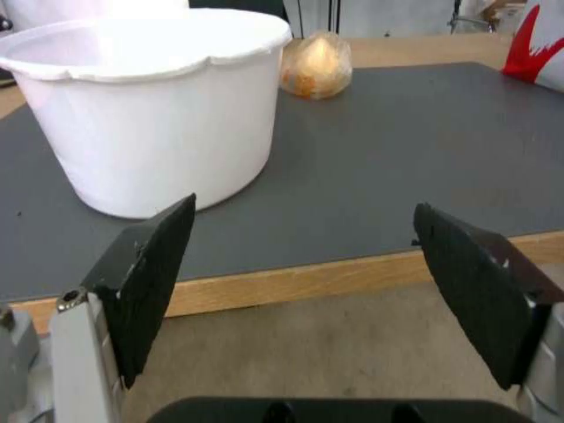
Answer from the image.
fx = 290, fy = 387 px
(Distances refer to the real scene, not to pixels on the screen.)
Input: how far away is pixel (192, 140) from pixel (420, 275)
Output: Around 0.183 meters.
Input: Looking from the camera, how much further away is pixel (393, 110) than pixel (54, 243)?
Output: Around 0.176 meters.
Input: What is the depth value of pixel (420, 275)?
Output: Around 0.216 meters.
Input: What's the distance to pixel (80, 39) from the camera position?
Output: Around 0.288 meters.
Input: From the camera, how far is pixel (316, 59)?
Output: Around 0.397 meters.
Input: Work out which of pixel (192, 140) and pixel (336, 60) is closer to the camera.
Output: Pixel (192, 140).
